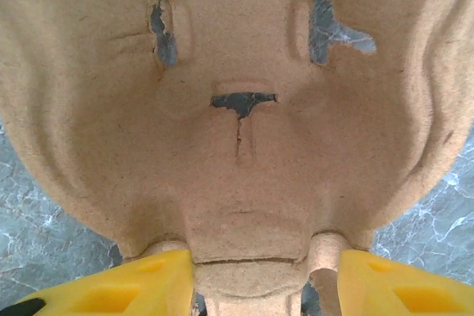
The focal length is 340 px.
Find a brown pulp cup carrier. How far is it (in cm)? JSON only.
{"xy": [252, 155], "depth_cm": 9.2}
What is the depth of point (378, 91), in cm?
8.4
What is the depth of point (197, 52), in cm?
10.2
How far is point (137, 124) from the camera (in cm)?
8.9
